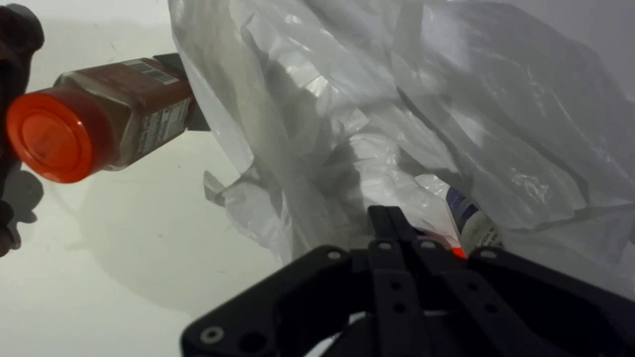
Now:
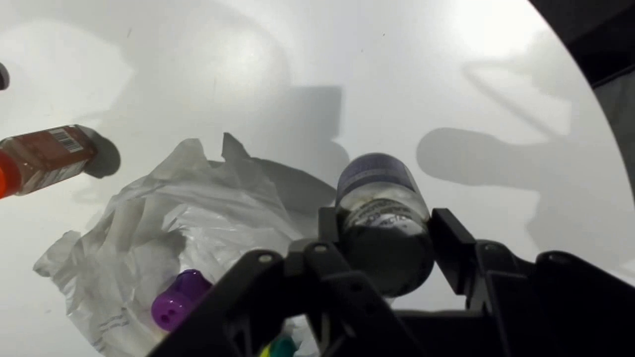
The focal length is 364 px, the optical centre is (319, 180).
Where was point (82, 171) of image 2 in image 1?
[186, 128]
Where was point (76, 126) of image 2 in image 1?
[155, 57]
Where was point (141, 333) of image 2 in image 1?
hidden
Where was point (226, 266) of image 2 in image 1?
[445, 198]
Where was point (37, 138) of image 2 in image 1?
[110, 70]
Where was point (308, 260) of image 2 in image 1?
on the gripper
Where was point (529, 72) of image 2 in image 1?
out of view
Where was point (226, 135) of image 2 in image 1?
out of view
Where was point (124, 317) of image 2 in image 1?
hidden
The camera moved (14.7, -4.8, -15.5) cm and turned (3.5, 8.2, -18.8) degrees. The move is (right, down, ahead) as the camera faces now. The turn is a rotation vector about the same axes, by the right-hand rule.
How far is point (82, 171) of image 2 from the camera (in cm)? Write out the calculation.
Match in image 1: (186, 128)
Lens distortion: small
With the camera's turn undone = (186, 128) rotated by (-3.5, -8.2, 18.8) degrees = (148, 97)
Disparity in y = 97 - 171 = -74 px
Pixels from centre = 97 - 180 = -83 px
Depth = (focal length * move down - pixels from centre * move ahead) / disparity = (364 * (-4.8) - (-83) * (-15.5)) / (-74) = (-1747.2 - 1286.5) / (-74) = -3033.7 / (-74) = 41.0 cm
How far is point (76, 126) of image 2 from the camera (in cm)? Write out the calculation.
Match in image 1: (155, 57)
Lens distortion: small
With the camera's turn undone = (155, 57) rotated by (-3.5, -8.2, 18.8) degrees = (142, 17)
Disparity in y = 17 - 126 = -109 px
Pixels from centre = 17 - 180 = -163 px
Depth = (focal length * move down - pixels from centre * move ahead) / disparity = (364 * (-4.8) - (-163) * (-15.5)) / (-109) = (-1747.2 - 2526.5) / (-109) = -4273.7 / (-109) = 39.2 cm
